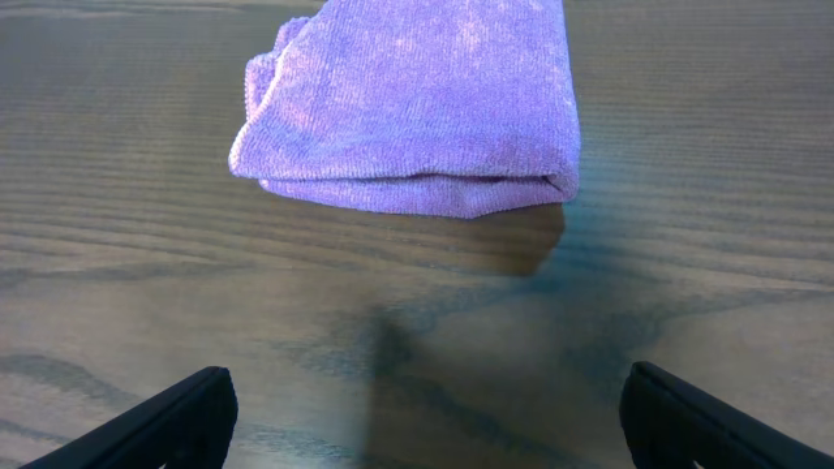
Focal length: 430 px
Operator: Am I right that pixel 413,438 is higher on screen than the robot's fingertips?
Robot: no
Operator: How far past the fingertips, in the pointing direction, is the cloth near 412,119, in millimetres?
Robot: 115 millimetres
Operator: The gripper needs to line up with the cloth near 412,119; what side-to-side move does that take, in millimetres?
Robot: 3 millimetres left
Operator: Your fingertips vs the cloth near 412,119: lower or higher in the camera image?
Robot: lower
